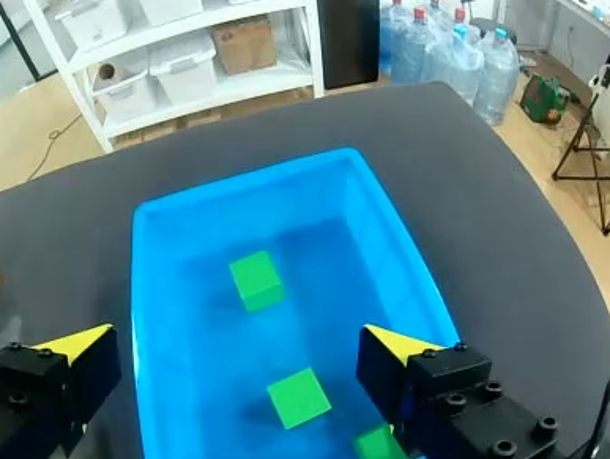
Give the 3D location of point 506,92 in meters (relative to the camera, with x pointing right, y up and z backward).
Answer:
(0.935, 0.587, -1.207)

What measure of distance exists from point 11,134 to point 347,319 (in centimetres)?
290.0

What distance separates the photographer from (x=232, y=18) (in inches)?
44.60

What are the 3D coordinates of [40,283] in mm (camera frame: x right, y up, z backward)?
(-271, -61, -263)

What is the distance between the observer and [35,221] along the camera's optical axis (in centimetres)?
31.2

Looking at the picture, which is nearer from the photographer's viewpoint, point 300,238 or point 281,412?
point 281,412

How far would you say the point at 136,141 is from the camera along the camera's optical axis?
147.0 cm

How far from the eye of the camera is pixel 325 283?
25.1 cm

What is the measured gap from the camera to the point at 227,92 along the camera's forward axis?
56.31 inches

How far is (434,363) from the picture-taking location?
7.8cm

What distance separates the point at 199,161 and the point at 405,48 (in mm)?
1407

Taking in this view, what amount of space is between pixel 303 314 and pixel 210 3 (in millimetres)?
1437

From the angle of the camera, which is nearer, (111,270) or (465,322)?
(465,322)

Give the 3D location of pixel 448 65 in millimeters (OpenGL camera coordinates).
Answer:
(615, 653, -1162)

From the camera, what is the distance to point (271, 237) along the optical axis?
0.274 meters

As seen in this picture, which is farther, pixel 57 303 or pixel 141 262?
pixel 57 303

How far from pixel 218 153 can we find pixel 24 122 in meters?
2.719

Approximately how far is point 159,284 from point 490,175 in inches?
12.84

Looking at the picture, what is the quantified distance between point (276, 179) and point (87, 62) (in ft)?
4.523

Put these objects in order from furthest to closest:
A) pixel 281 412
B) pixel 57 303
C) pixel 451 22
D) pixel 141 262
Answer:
pixel 451 22 → pixel 57 303 → pixel 141 262 → pixel 281 412

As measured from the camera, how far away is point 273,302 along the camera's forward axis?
239mm

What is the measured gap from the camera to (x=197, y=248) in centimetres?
26.0

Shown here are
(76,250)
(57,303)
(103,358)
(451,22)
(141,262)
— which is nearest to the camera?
(103,358)
